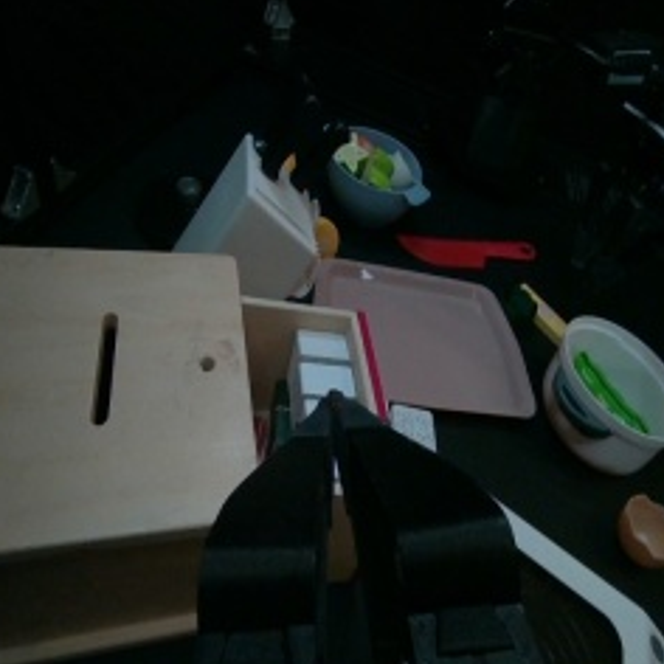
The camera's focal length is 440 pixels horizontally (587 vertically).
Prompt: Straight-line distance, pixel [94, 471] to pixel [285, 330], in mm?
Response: roughly 153 millimetres

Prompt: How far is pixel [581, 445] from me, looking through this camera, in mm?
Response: The depth is 419 millimetres.

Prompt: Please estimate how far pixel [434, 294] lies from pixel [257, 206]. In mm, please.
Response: approx 261 millimetres

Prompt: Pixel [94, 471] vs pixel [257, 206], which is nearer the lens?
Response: Pixel [94, 471] is the nearer one.

